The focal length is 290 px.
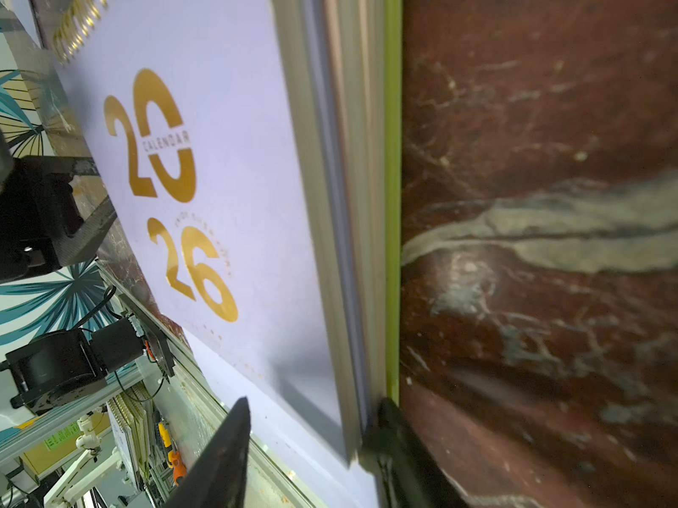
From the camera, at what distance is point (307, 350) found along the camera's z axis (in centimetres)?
8.3

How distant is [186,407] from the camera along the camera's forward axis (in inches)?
16.52

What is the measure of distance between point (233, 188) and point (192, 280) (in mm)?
62

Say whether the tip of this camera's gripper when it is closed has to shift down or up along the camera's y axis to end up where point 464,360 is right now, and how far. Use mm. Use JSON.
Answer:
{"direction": "up", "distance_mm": 19}

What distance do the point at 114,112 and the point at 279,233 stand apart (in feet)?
0.289

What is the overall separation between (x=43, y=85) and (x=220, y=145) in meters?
0.503

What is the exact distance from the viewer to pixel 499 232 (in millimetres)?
74

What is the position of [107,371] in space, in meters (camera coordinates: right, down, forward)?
(-0.329, 0.155, 0.376)

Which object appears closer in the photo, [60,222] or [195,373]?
[60,222]

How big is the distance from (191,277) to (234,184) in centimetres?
6.1

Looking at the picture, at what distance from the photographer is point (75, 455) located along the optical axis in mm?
957

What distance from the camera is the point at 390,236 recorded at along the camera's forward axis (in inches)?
3.41

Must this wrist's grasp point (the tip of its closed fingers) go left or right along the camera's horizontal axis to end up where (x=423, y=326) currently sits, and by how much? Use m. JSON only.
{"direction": "right", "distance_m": 0.036}

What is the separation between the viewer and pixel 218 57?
5.8cm

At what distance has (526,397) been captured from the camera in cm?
8.5

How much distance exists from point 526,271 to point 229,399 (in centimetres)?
18.0

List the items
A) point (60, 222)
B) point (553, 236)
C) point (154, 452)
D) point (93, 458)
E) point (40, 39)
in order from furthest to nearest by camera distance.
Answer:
point (93, 458) > point (154, 452) > point (40, 39) > point (60, 222) > point (553, 236)

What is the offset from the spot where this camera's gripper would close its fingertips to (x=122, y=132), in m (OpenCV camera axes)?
(-0.074, -0.093, 0.006)

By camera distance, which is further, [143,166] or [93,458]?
[93,458]

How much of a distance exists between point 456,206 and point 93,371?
1.575 feet

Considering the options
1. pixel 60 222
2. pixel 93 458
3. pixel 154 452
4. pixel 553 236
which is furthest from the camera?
pixel 93 458

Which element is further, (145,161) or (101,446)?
(101,446)

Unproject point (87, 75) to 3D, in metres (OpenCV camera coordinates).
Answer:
(-0.099, -0.066, 0.102)

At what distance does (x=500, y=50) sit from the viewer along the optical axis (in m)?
0.061

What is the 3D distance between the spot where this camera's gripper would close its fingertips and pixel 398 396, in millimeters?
38

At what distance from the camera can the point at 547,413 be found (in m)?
0.083

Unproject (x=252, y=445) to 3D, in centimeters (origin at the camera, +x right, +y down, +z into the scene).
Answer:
(-8.0, 16.3, 25.5)
